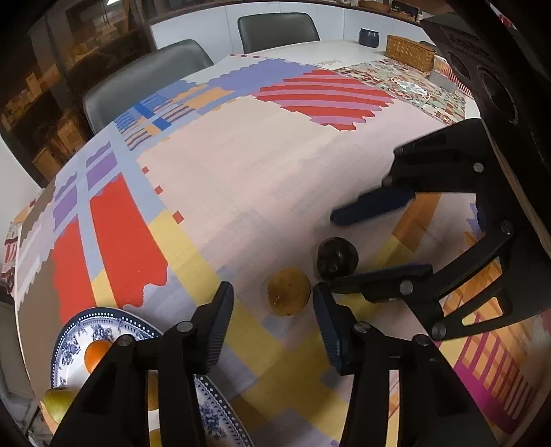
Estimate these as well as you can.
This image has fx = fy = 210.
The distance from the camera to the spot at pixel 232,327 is 12.4 centimeters.
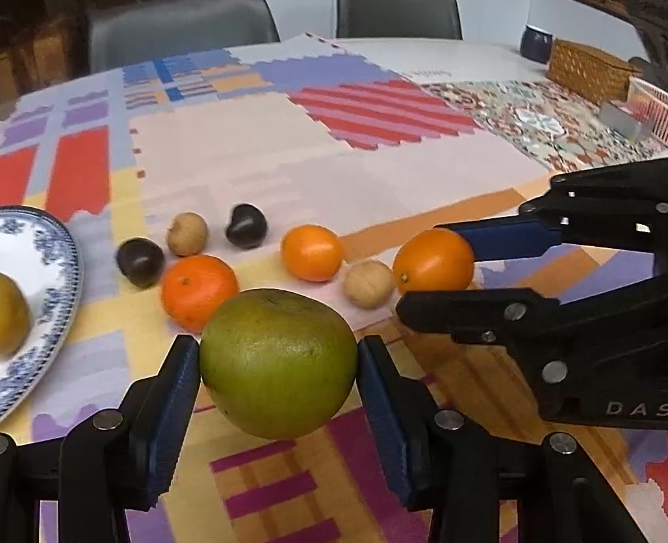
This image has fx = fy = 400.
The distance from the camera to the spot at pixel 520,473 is 7.1 centimeters.
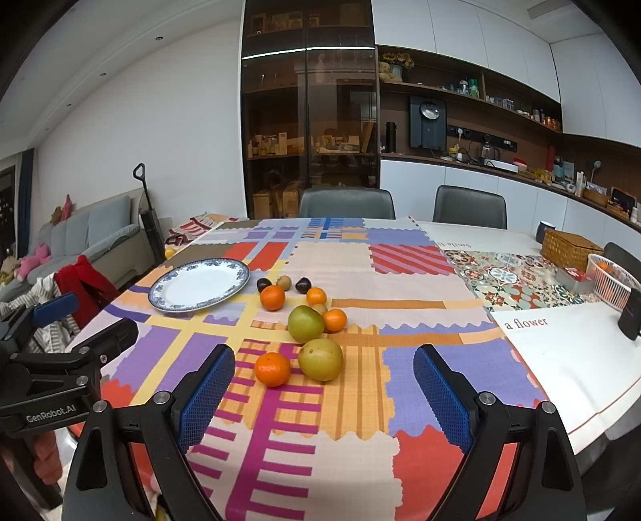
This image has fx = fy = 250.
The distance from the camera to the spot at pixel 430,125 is 137.0 centimeters.
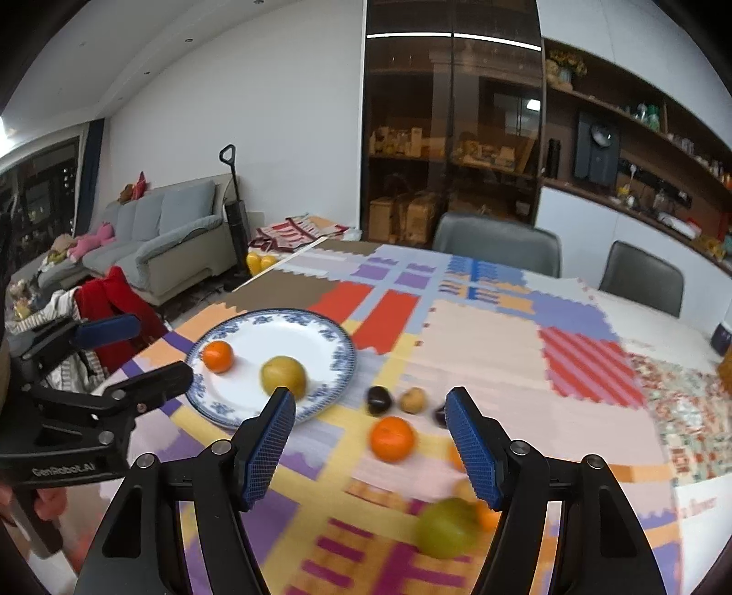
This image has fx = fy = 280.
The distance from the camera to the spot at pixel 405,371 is 33.1 centimeters.
